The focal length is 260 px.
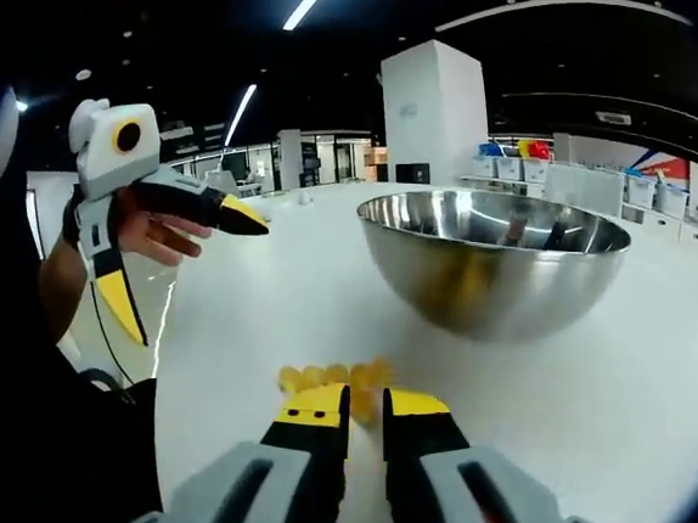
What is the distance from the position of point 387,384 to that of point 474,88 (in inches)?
144.86

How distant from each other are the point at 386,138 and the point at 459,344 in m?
3.56

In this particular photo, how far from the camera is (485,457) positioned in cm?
4.5

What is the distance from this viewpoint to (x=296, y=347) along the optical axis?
0.18 metres

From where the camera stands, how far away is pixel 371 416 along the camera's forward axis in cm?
11.7

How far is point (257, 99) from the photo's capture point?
3973 mm

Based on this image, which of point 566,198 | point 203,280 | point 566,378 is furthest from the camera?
point 566,198

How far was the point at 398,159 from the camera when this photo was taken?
3135 millimetres

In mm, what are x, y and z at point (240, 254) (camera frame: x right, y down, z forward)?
(-186, -12, 412)

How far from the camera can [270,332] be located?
199 millimetres

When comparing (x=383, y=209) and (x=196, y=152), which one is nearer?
(x=383, y=209)

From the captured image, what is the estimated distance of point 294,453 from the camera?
0.05 metres

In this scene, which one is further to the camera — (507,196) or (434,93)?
(434,93)

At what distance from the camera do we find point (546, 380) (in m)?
0.11

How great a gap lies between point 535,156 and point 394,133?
1.89m

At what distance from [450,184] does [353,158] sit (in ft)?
11.41

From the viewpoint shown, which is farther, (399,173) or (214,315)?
(399,173)

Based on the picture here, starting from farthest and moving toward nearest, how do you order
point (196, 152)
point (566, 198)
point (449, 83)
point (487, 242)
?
point (196, 152), point (449, 83), point (566, 198), point (487, 242)

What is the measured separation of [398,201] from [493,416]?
18.6 centimetres

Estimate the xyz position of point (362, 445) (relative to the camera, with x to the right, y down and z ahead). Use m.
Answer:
(0.005, 0.089, 0.100)

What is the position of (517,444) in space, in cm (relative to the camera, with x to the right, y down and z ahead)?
(8.0, 9.0, 8.0)

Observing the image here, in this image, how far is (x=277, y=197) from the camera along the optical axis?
127.0 centimetres

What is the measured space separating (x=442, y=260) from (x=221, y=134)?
6.78 metres
